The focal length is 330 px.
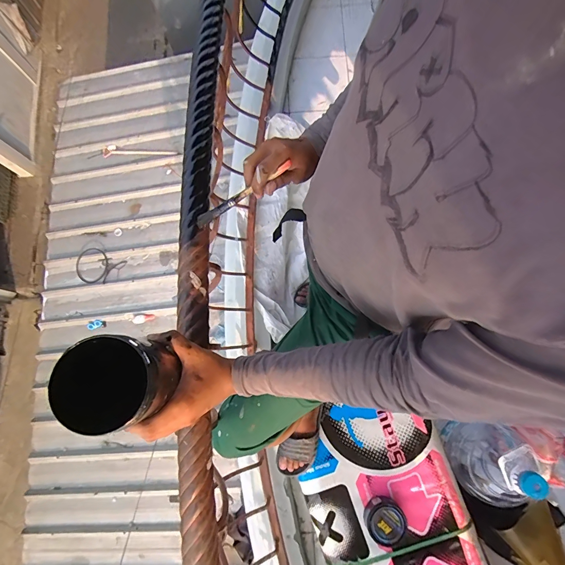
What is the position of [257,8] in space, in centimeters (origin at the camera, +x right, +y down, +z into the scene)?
(-12.9, -139.1, 166.8)

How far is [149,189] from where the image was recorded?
8.758 ft

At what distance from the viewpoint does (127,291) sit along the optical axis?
2.524m

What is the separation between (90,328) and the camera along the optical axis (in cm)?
247.0

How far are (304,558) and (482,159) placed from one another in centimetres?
147.2

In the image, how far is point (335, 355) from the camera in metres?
0.403

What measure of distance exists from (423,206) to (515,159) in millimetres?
59

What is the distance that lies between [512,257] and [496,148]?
0.061 meters

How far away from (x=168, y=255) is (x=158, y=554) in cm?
207.6

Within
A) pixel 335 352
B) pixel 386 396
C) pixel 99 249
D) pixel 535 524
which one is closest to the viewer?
pixel 386 396

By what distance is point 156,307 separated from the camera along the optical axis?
2.499 m

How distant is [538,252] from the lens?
0.552 feet

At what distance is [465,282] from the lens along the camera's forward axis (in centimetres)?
21.1

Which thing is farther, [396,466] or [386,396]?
[396,466]

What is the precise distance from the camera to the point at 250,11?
1629 mm

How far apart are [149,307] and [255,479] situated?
1652 millimetres

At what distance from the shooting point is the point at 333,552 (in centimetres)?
93.2

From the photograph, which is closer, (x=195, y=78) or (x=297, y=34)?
(x=195, y=78)

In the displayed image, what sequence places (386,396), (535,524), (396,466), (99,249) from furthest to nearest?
(99,249) → (535,524) → (396,466) → (386,396)

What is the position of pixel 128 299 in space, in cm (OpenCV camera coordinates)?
(-117.6, 13.2, 251.5)

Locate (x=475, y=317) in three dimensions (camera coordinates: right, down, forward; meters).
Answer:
(0.130, 0.024, 0.221)

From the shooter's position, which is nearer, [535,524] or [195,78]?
[195,78]

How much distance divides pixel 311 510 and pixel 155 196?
2.446 m
